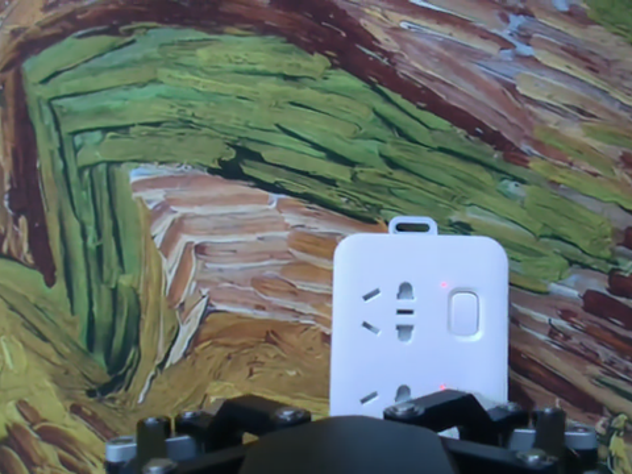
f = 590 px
Prompt: Give me the depth of the strip located at x=419, y=323. Answer in a sentence.
Response: The distance between the lens and the strip located at x=419, y=323 is 245 mm.

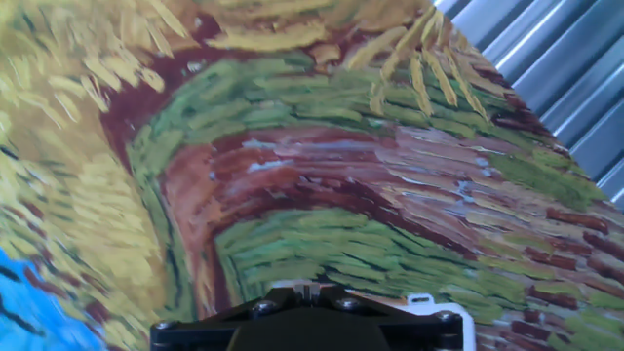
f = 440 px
Prompt: Give me the depth of point x=474, y=125. Answer in a sentence.
Response: The distance between the lens and point x=474, y=125 is 399 mm.

